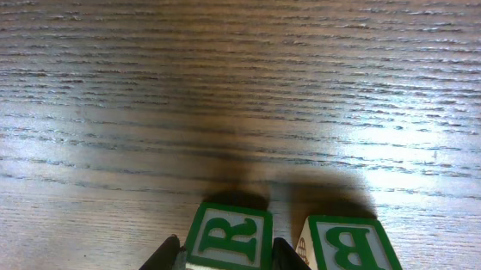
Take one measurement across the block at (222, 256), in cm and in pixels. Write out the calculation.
Physical span ≈ 2.6 cm
Edge pixels: (186, 253), (270, 262)
Apparent span = √((270 - 186)² + (262 - 253)²) = 84 px
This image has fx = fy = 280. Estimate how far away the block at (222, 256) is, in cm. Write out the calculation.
Distance from the camera = focal length · physical span / apparent span = 280 · 2.6 / 84 = 8.7 cm
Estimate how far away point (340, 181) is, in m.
0.101
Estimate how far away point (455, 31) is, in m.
0.069
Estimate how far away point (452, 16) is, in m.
0.067
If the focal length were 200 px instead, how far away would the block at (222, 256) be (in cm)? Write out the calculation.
Distance from the camera = focal length · physical span / apparent span = 200 · 2.6 / 84 = 6.2 cm
